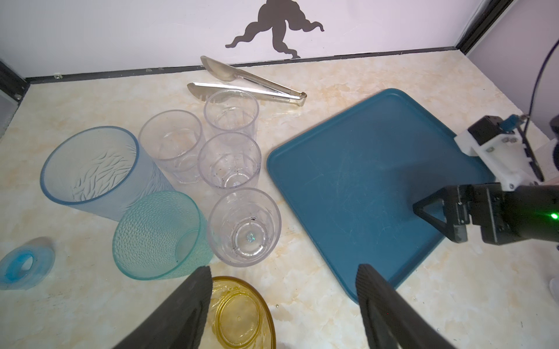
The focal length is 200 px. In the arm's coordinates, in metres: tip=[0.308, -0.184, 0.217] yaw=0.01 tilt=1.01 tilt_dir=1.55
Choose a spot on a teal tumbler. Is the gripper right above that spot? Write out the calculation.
Teal tumbler: pixel (160, 240)
Going straight down, the gripper lands at: (272, 288)
Error right in the picture ≈ -0.143 m
Error up in the picture ≈ 0.047 m
Picture right, in the arm's axes = (cos(yaw), sin(yaw)) = (cos(0.01), sin(0.01)) = (1.000, 0.010)
Picture up, in the arm's axes = (-sin(yaw), cos(yaw)) = (-0.010, 1.000)
Move = error right · picture right + error up · picture up = -0.143 · (1.000, 0.010) + 0.047 · (-0.010, 1.000) = (-0.143, 0.046) m
Target = tip + move = (0.308, -0.184) + (-0.143, 0.046) = (0.165, -0.138) m
Distance to move = √((-0.143)² + 0.046²) = 0.150 m
Lined up (within 0.02 m)? 0.150 ≥ 0.02, so no
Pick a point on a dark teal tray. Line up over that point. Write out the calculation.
Dark teal tray: pixel (352, 173)
Going straight down, the gripper lands at: (272, 288)
Error right in the picture ≈ 0.143 m
Error up in the picture ≈ 0.169 m
Picture right, in the arm's axes = (cos(yaw), sin(yaw)) = (cos(0.01), sin(0.01)) = (1.000, 0.010)
Picture up, in the arm's axes = (-sin(yaw), cos(yaw)) = (-0.010, 1.000)
Move = error right · picture right + error up · picture up = 0.143 · (1.000, 0.010) + 0.169 · (-0.010, 1.000) = (0.141, 0.170) m
Target = tip + move = (0.308, -0.184) + (0.141, 0.170) = (0.449, -0.014) m
Distance to move = √(0.141² + 0.170²) = 0.221 m
Lined up before moving (within 0.02 m)? 0.221 ≥ 0.02, so no
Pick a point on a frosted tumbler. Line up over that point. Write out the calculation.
Frosted tumbler: pixel (100, 171)
Going straight down, the gripper lands at: (272, 288)
Error right in the picture ≈ -0.211 m
Error up in the picture ≈ 0.112 m
Picture right, in the arm's axes = (cos(yaw), sin(yaw)) = (cos(0.01), sin(0.01)) = (1.000, 0.010)
Picture up, in the arm's axes = (-sin(yaw), cos(yaw)) = (-0.010, 1.000)
Move = error right · picture right + error up · picture up = -0.211 · (1.000, 0.010) + 0.112 · (-0.010, 1.000) = (-0.212, 0.110) m
Target = tip + move = (0.308, -0.184) + (-0.212, 0.110) = (0.096, -0.074) m
Distance to move = √((-0.212)² + 0.110²) = 0.239 m
Lined up before moving (within 0.02 m)? 0.239 ≥ 0.02, so no
